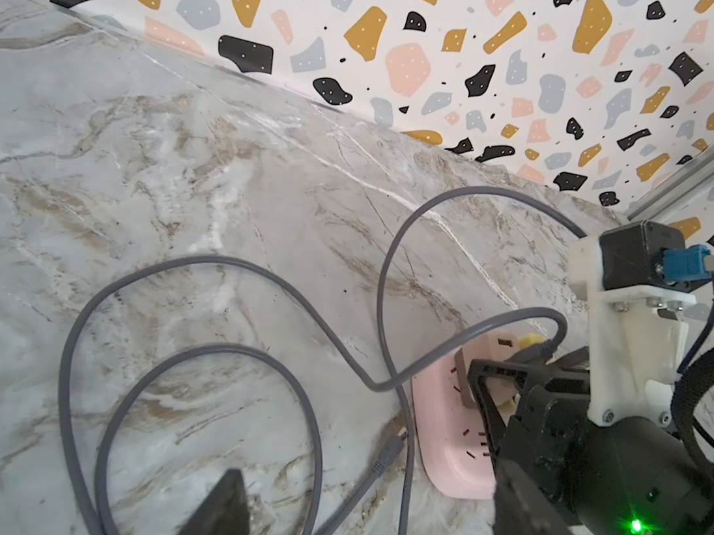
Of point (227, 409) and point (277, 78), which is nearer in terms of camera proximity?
point (227, 409)

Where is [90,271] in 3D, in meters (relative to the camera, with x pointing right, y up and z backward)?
(-0.166, -0.001, -0.278)

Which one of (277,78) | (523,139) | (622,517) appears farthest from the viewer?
(523,139)

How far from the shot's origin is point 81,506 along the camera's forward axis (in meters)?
0.219

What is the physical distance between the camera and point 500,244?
1.636 ft

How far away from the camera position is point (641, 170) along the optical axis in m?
0.660

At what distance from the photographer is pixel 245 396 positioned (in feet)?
0.927

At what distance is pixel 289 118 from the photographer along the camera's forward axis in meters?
0.444

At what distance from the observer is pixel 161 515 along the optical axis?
0.233 m

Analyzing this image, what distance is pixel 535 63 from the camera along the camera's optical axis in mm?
499

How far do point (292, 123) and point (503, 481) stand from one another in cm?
40.5

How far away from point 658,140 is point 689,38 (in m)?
0.156

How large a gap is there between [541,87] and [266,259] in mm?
404

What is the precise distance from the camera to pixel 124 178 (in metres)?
0.323

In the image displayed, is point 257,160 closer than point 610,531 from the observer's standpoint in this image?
No

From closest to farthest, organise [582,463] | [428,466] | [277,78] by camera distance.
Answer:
[582,463], [428,466], [277,78]

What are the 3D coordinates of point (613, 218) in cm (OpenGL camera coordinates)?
(39.9, 7.3, -67.0)

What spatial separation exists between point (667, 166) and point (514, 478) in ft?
2.452

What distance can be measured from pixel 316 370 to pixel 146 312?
0.117 metres

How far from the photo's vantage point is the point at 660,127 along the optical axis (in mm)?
593

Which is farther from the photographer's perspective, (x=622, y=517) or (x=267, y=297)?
(x=267, y=297)

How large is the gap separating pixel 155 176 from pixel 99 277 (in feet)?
0.295

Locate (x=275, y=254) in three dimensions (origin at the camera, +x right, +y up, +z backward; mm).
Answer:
(-65, 10, -348)
